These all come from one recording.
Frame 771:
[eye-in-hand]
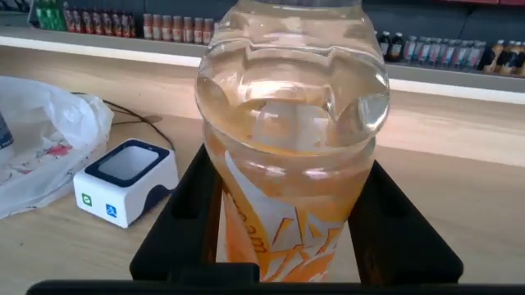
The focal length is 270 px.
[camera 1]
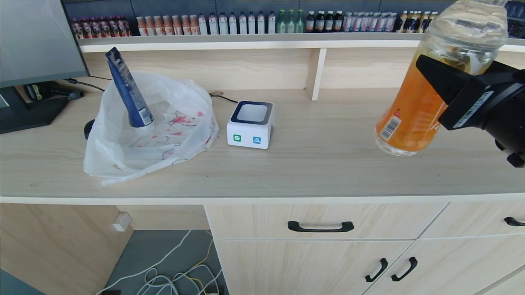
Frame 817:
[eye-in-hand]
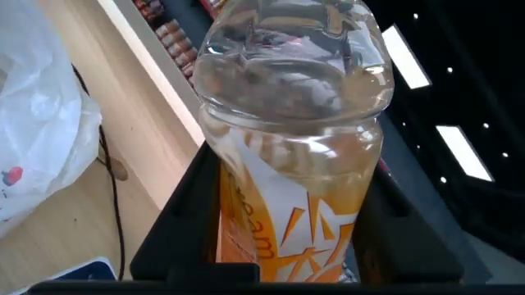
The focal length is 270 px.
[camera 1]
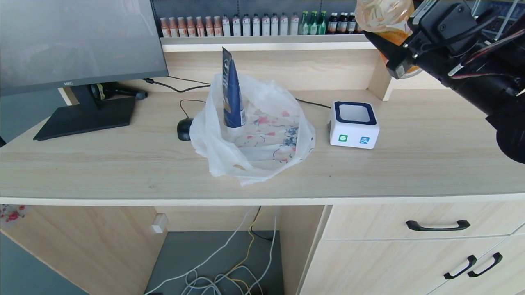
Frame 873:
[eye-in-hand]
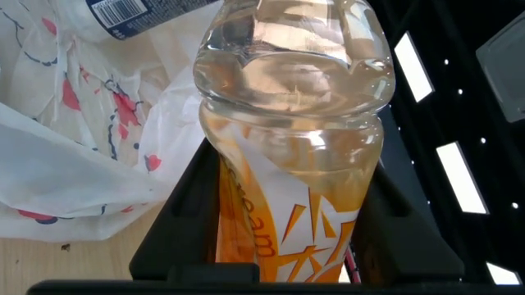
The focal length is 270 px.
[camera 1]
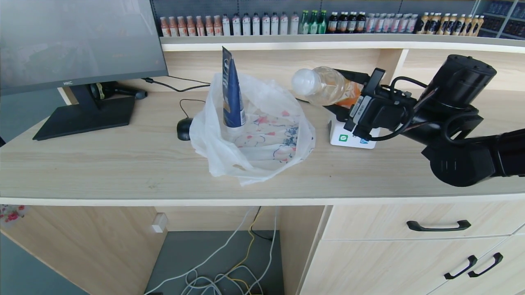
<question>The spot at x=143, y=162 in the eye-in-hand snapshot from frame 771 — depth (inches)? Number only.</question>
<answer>15.1</answer>
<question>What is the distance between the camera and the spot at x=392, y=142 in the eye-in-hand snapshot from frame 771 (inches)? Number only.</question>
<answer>22.9</answer>
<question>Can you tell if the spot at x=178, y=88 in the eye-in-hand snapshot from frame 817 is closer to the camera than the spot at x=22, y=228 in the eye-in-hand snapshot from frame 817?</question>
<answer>no</answer>
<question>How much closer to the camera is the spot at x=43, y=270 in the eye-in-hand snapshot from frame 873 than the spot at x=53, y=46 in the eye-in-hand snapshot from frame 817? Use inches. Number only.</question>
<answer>6.2</answer>
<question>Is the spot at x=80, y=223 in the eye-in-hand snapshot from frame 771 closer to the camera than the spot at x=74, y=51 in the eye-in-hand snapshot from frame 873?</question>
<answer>no</answer>
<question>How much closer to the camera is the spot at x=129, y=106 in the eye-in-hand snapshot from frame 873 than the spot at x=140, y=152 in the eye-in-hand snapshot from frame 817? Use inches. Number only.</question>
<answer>8.2</answer>
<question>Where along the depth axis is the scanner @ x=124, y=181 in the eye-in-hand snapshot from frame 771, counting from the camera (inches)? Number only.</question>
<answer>13.6</answer>
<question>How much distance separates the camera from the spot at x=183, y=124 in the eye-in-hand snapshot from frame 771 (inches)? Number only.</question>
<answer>25.6</answer>
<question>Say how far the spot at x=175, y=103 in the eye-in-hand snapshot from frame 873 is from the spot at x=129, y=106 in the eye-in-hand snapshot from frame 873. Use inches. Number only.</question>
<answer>2.0</answer>
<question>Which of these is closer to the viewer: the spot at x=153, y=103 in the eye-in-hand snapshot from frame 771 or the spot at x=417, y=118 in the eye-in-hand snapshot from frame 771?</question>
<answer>spot at x=417, y=118 in the eye-in-hand snapshot from frame 771</answer>
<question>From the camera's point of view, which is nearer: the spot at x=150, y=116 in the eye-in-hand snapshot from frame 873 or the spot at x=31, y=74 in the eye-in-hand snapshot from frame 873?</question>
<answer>spot at x=31, y=74 in the eye-in-hand snapshot from frame 873</answer>
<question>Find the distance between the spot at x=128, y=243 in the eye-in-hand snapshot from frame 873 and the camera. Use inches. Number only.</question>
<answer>8.9</answer>
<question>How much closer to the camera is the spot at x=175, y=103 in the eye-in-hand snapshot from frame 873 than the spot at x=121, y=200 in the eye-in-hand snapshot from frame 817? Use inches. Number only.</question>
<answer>4.3</answer>
